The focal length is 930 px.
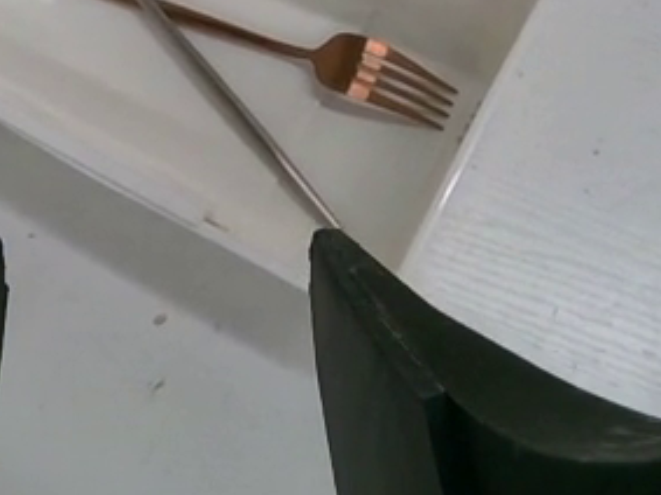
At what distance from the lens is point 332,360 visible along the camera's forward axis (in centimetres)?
12.6

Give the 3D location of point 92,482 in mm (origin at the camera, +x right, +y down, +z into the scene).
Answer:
(-96, 95, 376)

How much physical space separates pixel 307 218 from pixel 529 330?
0.320ft

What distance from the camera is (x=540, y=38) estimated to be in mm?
410

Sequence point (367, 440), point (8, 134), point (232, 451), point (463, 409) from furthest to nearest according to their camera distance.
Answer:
point (8, 134), point (232, 451), point (367, 440), point (463, 409)

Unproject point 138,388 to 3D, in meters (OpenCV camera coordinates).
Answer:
(-0.079, 0.058, 0.383)

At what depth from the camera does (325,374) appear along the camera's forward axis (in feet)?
0.441

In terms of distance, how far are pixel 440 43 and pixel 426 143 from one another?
0.044m

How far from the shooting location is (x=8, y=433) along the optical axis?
0.380 metres

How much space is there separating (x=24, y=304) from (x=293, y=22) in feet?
0.563

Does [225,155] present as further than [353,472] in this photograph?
Yes

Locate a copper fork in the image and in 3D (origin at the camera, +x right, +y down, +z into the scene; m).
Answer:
[381,71], at (0.021, -0.075, 0.392)

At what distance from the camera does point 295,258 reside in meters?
0.390

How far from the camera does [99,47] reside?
16.08 inches

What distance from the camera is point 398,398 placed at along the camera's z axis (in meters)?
0.089

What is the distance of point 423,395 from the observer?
0.084 m

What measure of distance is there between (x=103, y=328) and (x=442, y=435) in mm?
330

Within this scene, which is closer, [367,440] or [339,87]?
[367,440]
